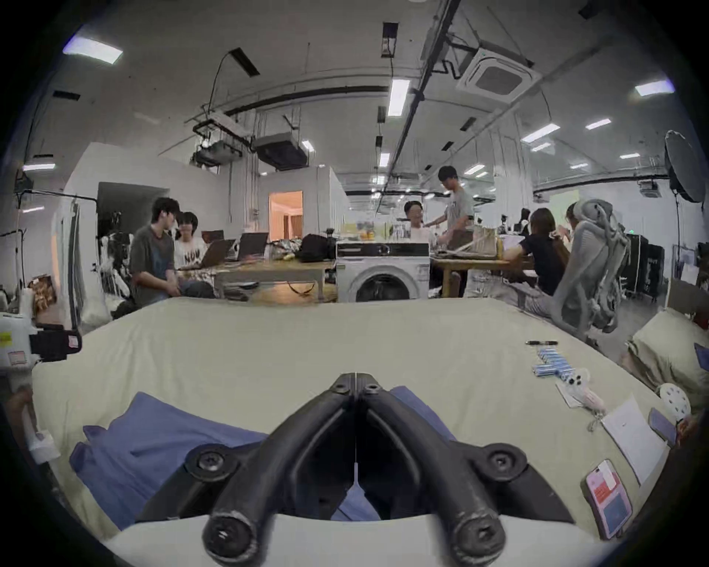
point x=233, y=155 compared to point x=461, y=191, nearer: point x=461, y=191
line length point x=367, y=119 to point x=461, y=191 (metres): 5.82
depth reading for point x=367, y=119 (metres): 5.58
